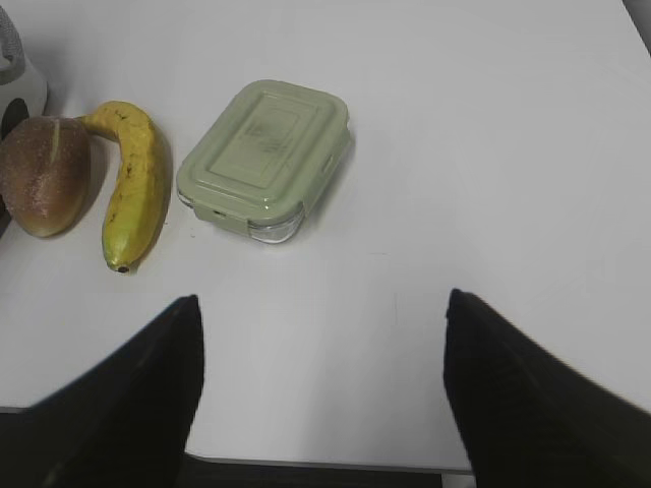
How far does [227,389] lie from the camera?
1.115 feet

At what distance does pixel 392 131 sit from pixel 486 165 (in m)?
0.092

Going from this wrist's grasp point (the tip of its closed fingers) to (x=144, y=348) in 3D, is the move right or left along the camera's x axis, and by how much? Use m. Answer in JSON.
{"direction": "left", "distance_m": 0.032}

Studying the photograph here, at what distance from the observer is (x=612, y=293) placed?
364 millimetres

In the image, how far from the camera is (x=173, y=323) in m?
0.101

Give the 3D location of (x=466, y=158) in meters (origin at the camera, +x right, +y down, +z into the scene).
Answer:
(0.123, -0.060, 0.445)

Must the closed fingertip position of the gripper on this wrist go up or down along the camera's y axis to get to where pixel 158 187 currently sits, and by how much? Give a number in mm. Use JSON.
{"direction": "up", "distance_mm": 57}

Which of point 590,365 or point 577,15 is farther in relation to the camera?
point 577,15

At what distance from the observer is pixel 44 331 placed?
371 mm

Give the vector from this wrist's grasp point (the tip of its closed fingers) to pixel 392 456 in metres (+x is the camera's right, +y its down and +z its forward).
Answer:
(0.041, 0.118, 0.191)

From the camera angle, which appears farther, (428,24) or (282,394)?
(428,24)

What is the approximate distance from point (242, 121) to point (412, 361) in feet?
0.744

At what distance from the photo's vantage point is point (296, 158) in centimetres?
37.7

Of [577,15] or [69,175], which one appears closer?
[69,175]

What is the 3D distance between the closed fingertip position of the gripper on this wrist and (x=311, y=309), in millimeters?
252

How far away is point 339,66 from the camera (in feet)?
1.726

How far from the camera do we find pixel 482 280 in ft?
1.233

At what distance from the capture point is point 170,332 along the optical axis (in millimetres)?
97

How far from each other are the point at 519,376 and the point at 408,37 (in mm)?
523

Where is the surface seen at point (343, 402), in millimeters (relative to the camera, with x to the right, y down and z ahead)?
(10, 117, 332)

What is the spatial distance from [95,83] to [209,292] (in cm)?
29.4

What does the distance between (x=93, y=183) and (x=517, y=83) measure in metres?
0.413

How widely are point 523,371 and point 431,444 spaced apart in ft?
0.848

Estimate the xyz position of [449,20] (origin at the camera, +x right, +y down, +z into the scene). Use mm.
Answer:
(135, -229, 562)

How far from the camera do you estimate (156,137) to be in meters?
0.439
